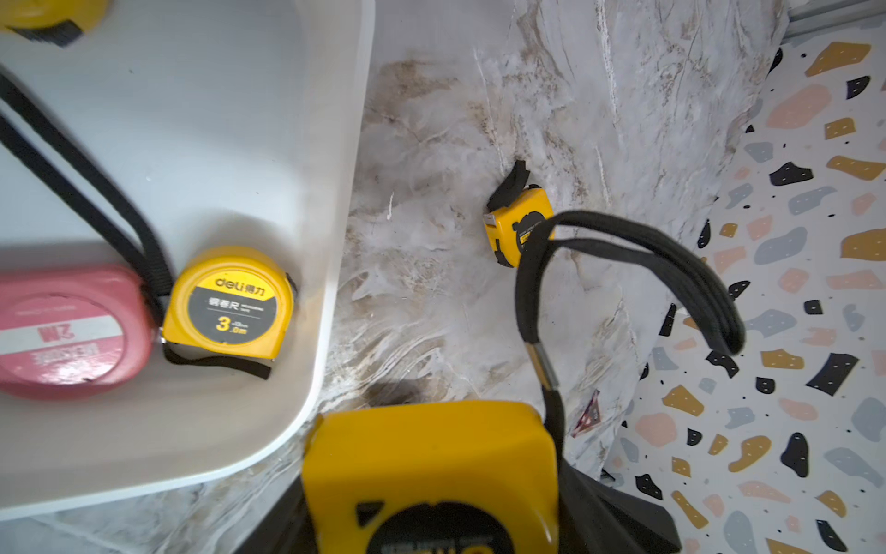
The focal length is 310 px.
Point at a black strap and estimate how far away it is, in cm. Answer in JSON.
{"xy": [512, 185], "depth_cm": 25.0}
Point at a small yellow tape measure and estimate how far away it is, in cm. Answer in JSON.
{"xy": [229, 314], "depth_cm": 16.5}
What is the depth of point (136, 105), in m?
0.146
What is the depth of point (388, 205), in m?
0.220
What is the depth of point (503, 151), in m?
0.254
